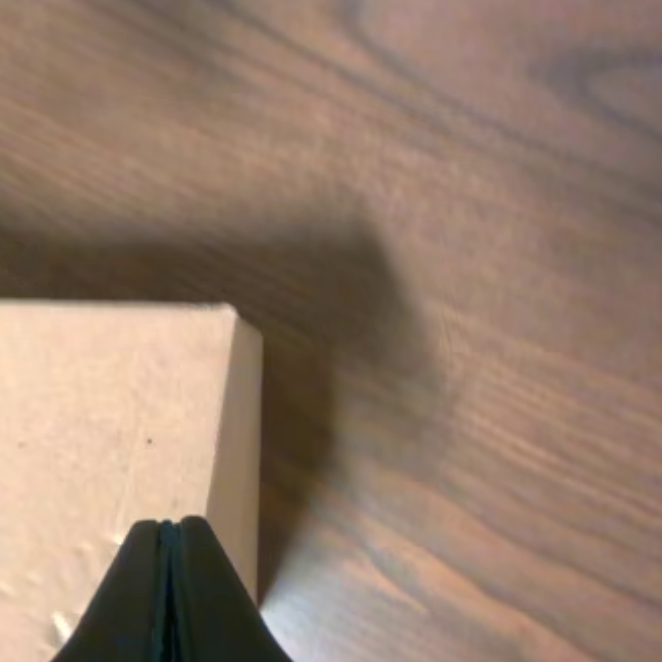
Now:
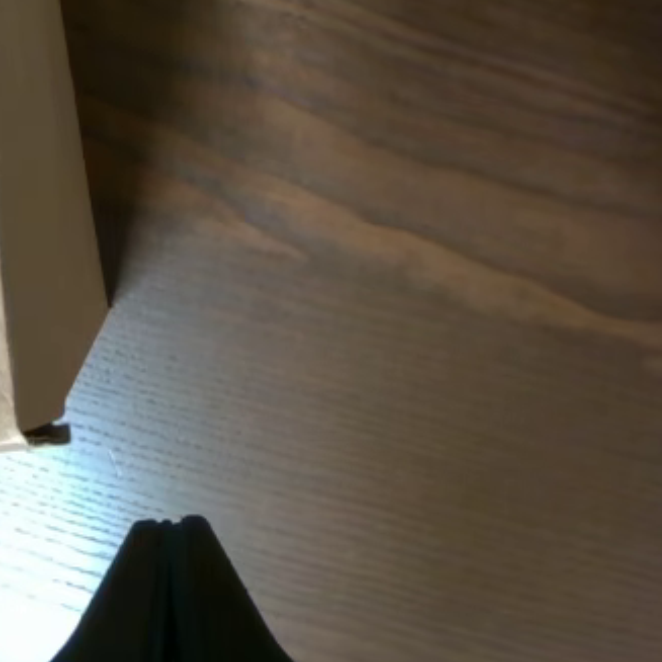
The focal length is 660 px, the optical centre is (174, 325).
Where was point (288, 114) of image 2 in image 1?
[425, 493]
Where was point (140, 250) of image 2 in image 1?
[290, 573]
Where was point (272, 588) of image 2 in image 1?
out of view
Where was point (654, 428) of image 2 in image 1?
out of view
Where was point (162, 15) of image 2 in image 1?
[336, 403]
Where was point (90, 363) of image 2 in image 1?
hidden
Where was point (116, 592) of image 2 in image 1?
on the gripper
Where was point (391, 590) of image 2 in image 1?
out of view
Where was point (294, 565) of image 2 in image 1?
out of view
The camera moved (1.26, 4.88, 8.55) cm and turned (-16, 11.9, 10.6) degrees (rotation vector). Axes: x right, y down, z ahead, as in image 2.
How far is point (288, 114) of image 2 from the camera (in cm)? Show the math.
Match in image 1: (425, 493)
Lens distortion: small
With the camera's turn undone = (425, 493) rotated by (16, -11.9, -10.6) degrees = (282, 269)
Parallax in y = 269 - 114 = 155 px
Pixels from centre = 269 - 325 = -56 px
Depth = (focal length * move down - pixels from centre * move ahead) / parallax = (660 * 4.88 - (-56) * 8.55) / 155 = (3220.8 - (-478.8)) / 155 = 3699.6 / 155 = 23.9 cm
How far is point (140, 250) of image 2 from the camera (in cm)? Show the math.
Match in image 1: (290, 573)
Lens distortion: small
With the camera's turn undone = (290, 573) rotated by (16, -11.9, -10.6) degrees = (173, 365)
Parallax in y = 365 - 250 = 115 px
Pixels from centre = 365 - 325 = 40 px
Depth = (focal length * move down - pixels from centre * move ahead) / parallax = (660 * 4.88 - 40 * 8.55) / 115 = (3220.8 - 342) / 115 = 2878.8 / 115 = 25.0 cm
